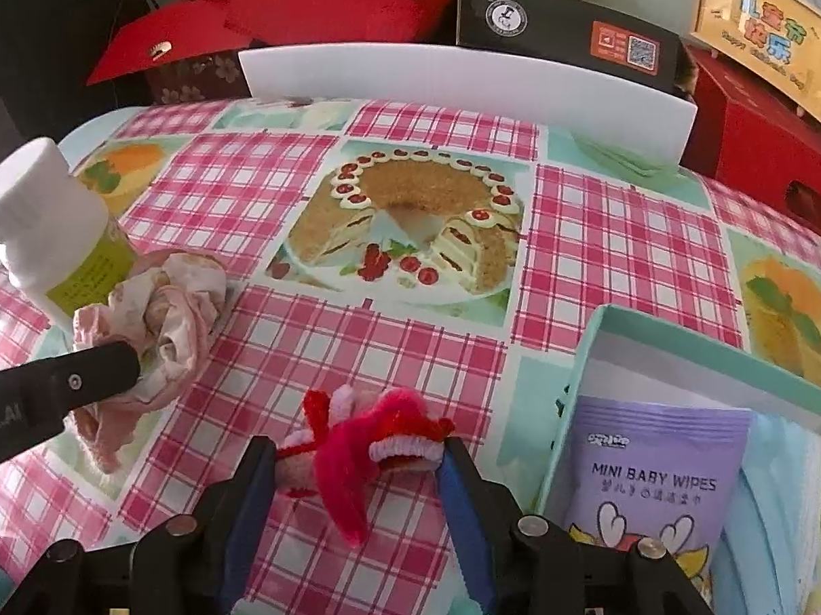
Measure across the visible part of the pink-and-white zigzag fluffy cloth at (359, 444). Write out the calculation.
Real span ≈ 3.7 cm
Opposite edges: (320, 495), (404, 389)
Span in the image = √((404 − 320)² + (495 − 389)²) = 135 px
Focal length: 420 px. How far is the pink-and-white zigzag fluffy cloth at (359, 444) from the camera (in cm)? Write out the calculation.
Distance = focal length × real span ÷ span in the image = 420 × 3.7 ÷ 135 = 11.5 cm
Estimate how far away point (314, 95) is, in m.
0.33
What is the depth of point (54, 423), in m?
0.10
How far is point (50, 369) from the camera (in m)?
0.10
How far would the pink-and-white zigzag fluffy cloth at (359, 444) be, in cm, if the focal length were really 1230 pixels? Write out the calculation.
Distance = focal length × real span ÷ span in the image = 1230 × 3.7 ÷ 135 = 33.7 cm
